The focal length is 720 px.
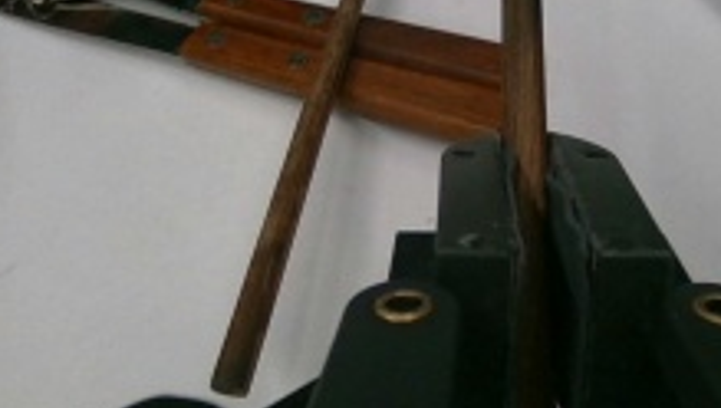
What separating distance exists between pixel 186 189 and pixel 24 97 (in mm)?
66

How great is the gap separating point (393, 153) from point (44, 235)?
9.3 centimetres

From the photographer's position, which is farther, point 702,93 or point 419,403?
point 702,93

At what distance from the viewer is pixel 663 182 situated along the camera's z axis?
0.550ft

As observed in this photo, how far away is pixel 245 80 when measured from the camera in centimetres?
20.1

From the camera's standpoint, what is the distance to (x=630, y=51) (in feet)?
0.616

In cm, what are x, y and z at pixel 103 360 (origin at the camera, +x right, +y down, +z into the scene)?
(-5.8, 3.5, 17.6)

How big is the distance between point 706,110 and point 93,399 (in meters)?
0.162

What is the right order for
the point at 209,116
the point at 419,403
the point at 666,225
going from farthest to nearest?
the point at 209,116, the point at 666,225, the point at 419,403

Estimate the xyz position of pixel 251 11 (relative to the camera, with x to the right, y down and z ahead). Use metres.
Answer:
(-0.031, -0.055, 0.207)

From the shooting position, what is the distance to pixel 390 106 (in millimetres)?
181

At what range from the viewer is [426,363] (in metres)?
0.060

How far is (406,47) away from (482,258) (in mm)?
131

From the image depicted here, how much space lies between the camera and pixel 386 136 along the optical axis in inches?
7.51

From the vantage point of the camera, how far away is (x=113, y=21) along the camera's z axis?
224 mm

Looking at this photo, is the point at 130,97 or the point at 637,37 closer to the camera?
the point at 637,37

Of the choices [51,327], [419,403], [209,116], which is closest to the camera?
[419,403]

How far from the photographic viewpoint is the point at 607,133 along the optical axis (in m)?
0.178

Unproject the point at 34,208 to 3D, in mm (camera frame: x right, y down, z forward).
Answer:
(-85, 1, 202)

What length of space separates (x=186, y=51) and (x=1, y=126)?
59 millimetres

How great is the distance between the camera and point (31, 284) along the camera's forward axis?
19.1cm

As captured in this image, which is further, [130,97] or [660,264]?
[130,97]

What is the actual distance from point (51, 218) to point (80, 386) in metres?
0.048
